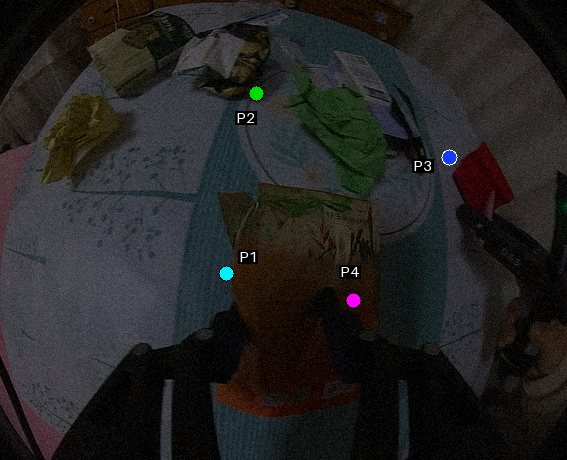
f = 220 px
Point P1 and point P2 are 6.0 inches apart.
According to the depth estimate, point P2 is 6.3 inches from the camera.
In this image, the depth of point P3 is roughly 8.1 inches.
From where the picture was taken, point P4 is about 5.1 inches away.
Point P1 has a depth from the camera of 5.1 inches.
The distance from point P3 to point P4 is 9.3 inches.
